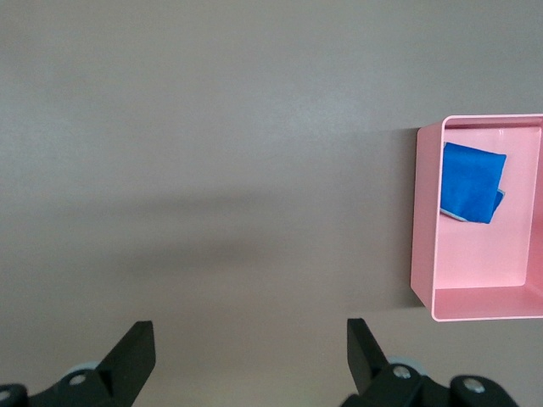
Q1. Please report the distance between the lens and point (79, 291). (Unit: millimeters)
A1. About 612 mm

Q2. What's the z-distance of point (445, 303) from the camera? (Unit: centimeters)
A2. About 57.6 cm

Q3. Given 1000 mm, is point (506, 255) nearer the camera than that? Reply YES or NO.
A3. YES

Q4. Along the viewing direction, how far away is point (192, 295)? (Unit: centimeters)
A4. About 61.7 cm

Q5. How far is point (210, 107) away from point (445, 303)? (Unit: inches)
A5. About 21.1 in

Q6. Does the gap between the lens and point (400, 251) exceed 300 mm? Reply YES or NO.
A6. YES

